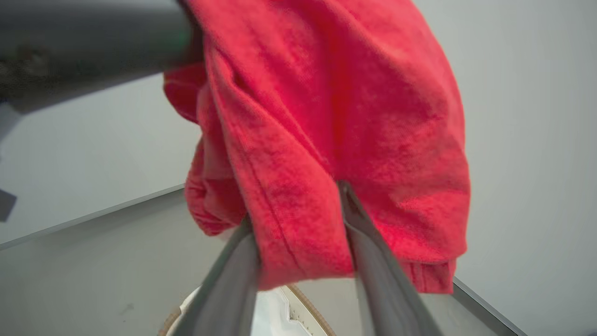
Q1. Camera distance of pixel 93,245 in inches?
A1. 20.8

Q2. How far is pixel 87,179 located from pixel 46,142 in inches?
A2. 4.3

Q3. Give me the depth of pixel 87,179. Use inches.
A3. 18.5

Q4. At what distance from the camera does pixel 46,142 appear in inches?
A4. 15.2

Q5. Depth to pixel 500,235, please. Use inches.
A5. 19.4

